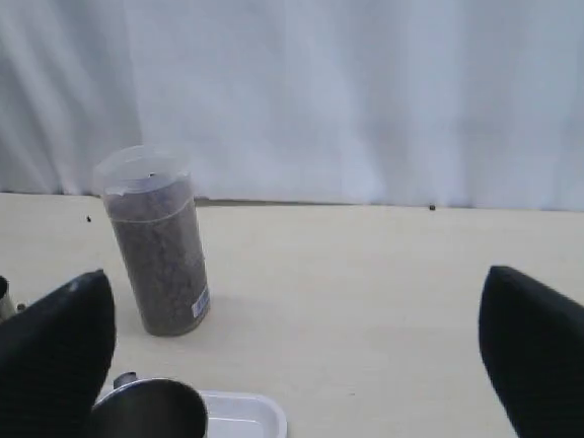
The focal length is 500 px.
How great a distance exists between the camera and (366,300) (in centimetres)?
55.1

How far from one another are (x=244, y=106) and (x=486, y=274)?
0.36 meters

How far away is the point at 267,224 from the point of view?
701mm

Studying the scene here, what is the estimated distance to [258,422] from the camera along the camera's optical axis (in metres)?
0.43

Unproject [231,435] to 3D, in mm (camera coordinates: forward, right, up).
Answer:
(418, -49, -175)

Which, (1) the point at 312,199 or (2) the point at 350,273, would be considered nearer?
(2) the point at 350,273

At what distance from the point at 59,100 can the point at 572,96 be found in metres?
0.66

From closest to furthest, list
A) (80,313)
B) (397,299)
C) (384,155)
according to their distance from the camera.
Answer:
(80,313), (397,299), (384,155)

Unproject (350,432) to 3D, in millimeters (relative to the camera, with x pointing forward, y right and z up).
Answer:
(410, 46, -169)

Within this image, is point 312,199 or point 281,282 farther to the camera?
point 312,199

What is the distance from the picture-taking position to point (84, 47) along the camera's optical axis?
643 millimetres

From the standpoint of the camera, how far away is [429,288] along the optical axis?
564 mm

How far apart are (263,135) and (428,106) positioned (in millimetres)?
218

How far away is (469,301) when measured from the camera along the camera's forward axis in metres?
0.54

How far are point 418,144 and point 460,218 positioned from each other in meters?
0.12

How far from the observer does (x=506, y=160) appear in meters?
0.64

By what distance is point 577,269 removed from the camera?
0.59m

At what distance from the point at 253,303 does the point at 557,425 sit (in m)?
0.47

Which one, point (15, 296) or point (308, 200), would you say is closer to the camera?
point (15, 296)

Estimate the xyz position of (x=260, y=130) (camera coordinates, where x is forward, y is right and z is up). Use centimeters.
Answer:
(67.3, -4.3, 12.1)

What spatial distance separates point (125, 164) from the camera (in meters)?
0.45

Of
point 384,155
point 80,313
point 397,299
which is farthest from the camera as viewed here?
point 384,155

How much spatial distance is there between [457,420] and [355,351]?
10.9 cm
